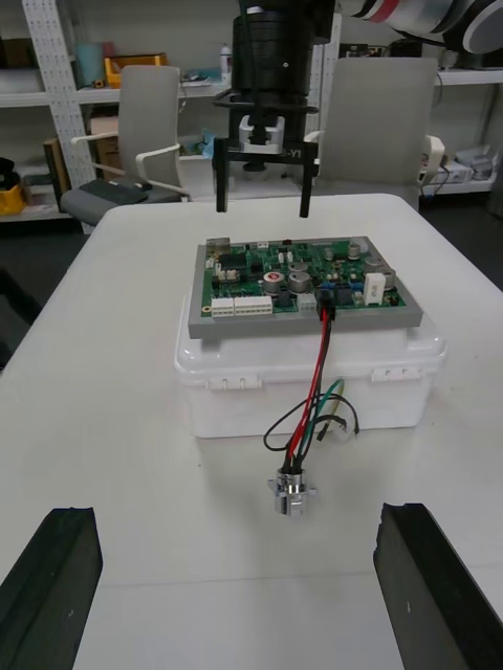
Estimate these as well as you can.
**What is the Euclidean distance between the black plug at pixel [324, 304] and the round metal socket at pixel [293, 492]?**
around 15.2 cm

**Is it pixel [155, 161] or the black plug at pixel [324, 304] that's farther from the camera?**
pixel [155, 161]

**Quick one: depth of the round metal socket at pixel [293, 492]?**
around 31.9 cm

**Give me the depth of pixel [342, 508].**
around 36.4 cm

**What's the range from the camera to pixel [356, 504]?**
around 36.7 cm

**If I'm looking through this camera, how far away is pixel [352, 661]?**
around 27.2 cm

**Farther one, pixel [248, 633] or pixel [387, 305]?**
pixel [387, 305]

